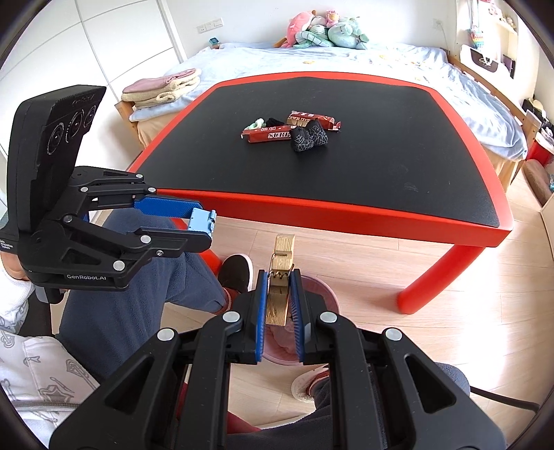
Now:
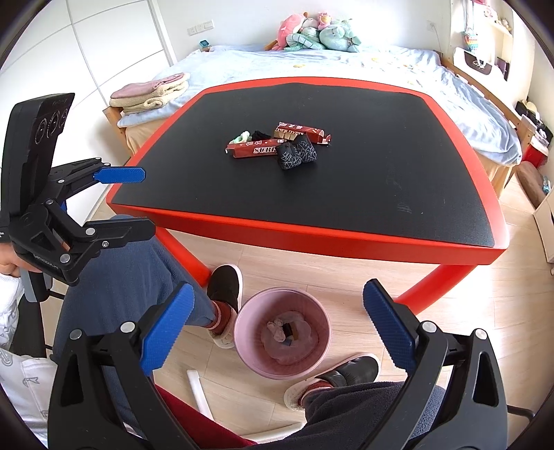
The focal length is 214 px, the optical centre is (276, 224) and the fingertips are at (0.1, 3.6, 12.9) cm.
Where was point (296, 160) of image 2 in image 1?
[309, 143]
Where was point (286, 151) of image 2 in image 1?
[299, 134]
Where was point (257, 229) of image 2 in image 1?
[274, 204]
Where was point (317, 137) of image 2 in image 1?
[328, 124]
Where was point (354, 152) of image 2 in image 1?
[363, 138]
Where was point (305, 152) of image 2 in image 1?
[317, 136]
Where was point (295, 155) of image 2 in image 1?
[308, 139]
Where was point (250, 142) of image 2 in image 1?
[265, 128]
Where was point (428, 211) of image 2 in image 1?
[434, 191]
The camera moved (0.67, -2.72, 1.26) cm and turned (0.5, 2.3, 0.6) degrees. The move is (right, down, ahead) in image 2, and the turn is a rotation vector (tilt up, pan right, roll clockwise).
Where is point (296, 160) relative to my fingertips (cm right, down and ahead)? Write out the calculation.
Same point in image 1: (309, 143)
Lens distortion: too large to triangulate
Depth by eye ≈ 27.2 cm
Right of the camera ≈ 2.6 cm
Down from the camera ≈ -8.4 cm
From the fingertips = (right, down, depth) - fingertips = (2.6, -8.4, 27.2) - (0.1, 3.6, 12.9) = (2.5, -12.0, 14.3) cm
Would closing now pinch that exact spot? no
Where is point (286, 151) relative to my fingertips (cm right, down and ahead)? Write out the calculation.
Same point in image 1: (299, 134)
Lens distortion: too large to triangulate
Depth by eye ≈ 25.9 cm
Right of the camera ≈ 1.2 cm
Down from the camera ≈ -9.3 cm
From the fingertips = (right, down, depth) - fingertips = (1.2, -9.3, 25.9) - (0.1, 3.6, 12.9) = (1.1, -12.9, 13.0) cm
Would closing now pinch that exact spot? no
